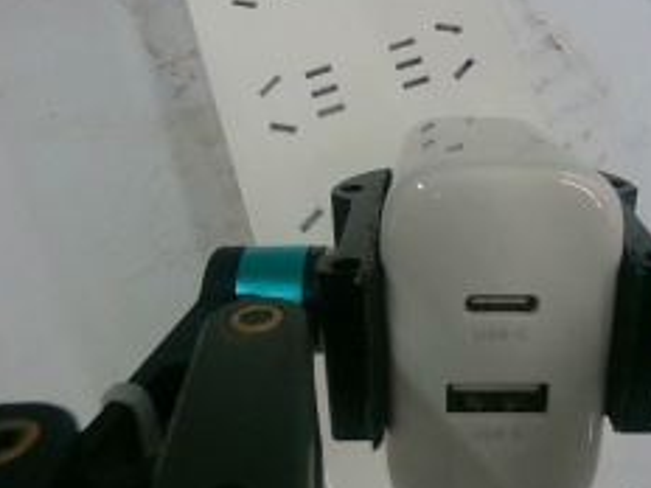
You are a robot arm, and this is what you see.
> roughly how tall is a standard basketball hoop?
about 10 feet (3.05 m)
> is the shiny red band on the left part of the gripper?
the shiny band on the left part of the gripper is teal, not red.
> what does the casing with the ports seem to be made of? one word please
plastic
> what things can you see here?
a usb charger, gripper parts, and a sheet with short dark marks
> If I'm looking through this camera, how far away is the spot at (599, 318) (centimetres)? Round it. Just the number.
8
